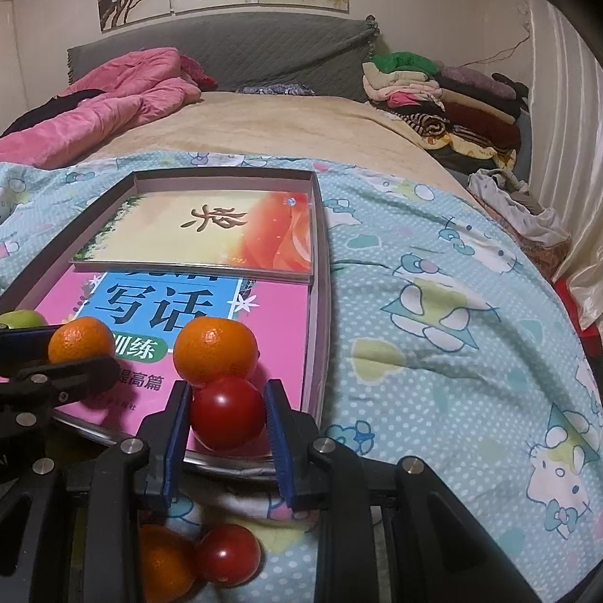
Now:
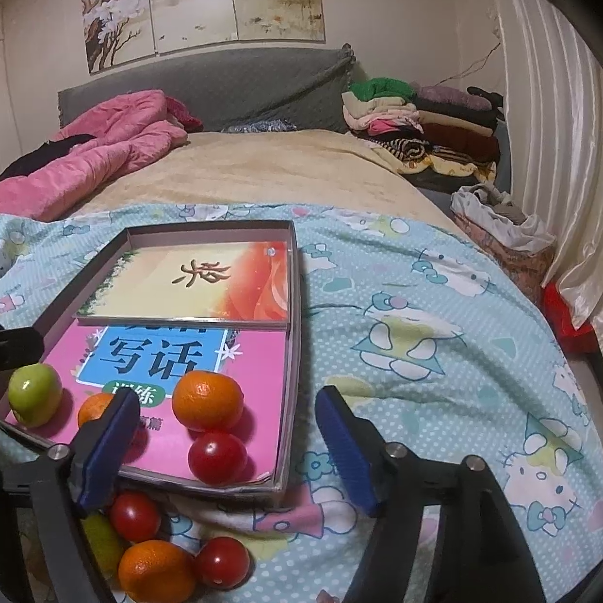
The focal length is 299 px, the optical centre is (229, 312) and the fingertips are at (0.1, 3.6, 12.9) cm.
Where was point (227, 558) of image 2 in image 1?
[234, 551]
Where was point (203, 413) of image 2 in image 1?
[210, 364]
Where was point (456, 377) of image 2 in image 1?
[488, 354]
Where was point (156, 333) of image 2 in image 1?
[161, 279]
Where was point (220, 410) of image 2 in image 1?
[232, 362]
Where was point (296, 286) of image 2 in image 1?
[320, 238]
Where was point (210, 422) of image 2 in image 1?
[219, 377]
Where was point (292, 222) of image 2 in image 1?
[314, 174]
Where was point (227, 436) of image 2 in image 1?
[244, 387]
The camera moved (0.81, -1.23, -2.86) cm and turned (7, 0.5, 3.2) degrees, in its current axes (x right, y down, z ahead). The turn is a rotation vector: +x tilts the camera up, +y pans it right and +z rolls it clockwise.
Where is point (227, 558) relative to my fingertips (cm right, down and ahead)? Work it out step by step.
Match in image 1: (234, 551)
Lens distortion: too large to triangulate
Estimated depth ≈ 10.5 cm
Right of the camera ≈ -0.1 cm
Down from the camera ≈ 11.6 cm
From the fingertips = (right, down, depth) - fingertips = (-0.1, 11.6, 10.5) - (0.1, 3.6, 12.9) = (-0.2, 8.0, -2.4) cm
Is that point where the fingertips would close? no
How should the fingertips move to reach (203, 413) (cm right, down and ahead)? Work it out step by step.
Match in image 1: (210, 364)
Lens distortion: too large to triangulate
Estimated depth ≈ 15.2 cm
Right of the camera ≈ -1.4 cm
Down from the camera ≈ 5.3 cm
From the fingertips = (right, down, depth) - fingertips = (-1.4, 5.3, 15.2) - (0.1, 3.6, 12.9) = (-1.5, 1.7, 2.3) cm
Is that point where the fingertips would close? no
